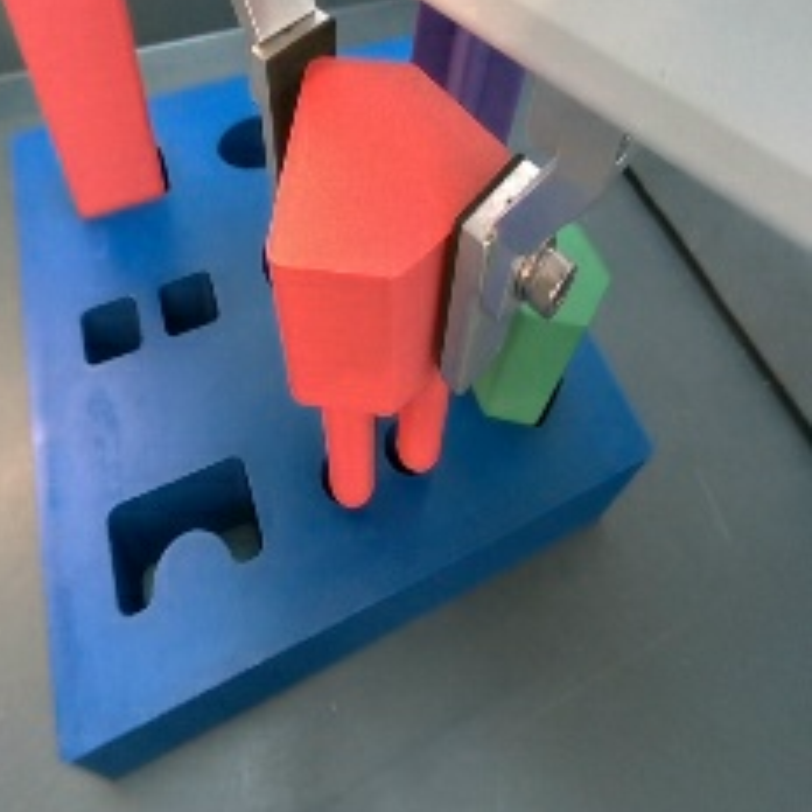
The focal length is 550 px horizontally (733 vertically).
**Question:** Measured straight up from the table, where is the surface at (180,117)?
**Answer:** 5 centimetres

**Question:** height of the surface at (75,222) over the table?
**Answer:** 5 centimetres

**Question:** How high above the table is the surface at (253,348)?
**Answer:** 5 centimetres

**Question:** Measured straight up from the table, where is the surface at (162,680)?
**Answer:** 5 centimetres

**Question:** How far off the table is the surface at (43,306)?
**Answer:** 5 centimetres

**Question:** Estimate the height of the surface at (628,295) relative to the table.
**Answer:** 0 centimetres

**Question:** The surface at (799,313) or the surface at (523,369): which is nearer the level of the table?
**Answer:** the surface at (799,313)

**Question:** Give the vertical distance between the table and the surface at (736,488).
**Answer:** 0 centimetres

